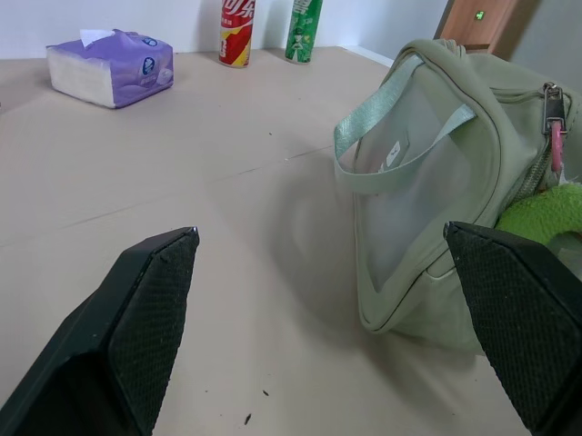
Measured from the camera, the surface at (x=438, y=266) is 16.9 cm away.
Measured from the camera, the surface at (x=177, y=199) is 32.1 cm away.
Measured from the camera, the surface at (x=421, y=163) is 22.6 cm away.
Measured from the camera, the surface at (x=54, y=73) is 44.0 cm away.
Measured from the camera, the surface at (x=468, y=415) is 20.6 cm away.
